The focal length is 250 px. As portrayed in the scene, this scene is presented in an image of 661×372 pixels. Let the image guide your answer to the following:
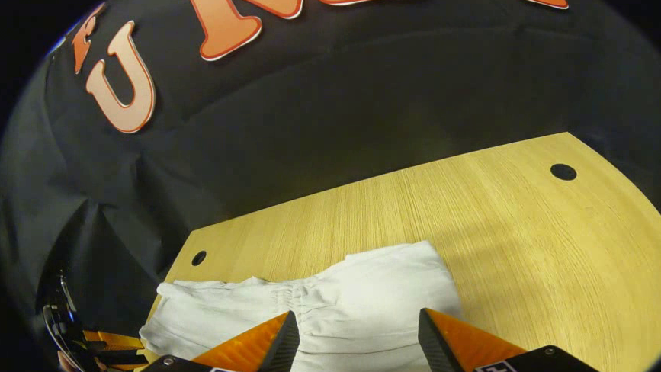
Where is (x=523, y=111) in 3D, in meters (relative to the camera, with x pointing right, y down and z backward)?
(0.363, -0.178, -0.340)

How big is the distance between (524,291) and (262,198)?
55.0 centimetres

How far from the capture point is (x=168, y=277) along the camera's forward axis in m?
0.583

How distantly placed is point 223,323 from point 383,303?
0.318 m

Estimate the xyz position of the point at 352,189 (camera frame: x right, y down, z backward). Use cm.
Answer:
(4.9, 0.8, -53.9)

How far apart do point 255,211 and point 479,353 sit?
0.599m

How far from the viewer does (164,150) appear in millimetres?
459

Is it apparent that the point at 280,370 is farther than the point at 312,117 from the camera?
No

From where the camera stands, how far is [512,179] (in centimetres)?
35.1

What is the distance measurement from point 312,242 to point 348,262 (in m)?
0.145

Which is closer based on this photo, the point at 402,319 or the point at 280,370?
the point at 280,370

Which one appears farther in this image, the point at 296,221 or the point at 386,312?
the point at 296,221

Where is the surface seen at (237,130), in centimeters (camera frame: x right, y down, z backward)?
(-17.4, -12.0, -42.4)

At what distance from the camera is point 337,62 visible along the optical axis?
0.327m

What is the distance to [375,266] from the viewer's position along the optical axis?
30.2 cm

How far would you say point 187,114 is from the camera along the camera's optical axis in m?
0.394

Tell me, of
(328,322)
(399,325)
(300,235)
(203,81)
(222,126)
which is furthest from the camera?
(300,235)

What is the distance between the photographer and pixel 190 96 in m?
0.365

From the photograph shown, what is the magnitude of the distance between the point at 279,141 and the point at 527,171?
18.61 inches

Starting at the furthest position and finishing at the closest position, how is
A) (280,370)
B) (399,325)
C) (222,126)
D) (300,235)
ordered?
1. (300,235)
2. (222,126)
3. (399,325)
4. (280,370)

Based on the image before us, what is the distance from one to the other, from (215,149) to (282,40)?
10.73 inches

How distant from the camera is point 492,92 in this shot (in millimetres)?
328

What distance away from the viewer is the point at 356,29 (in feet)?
0.931
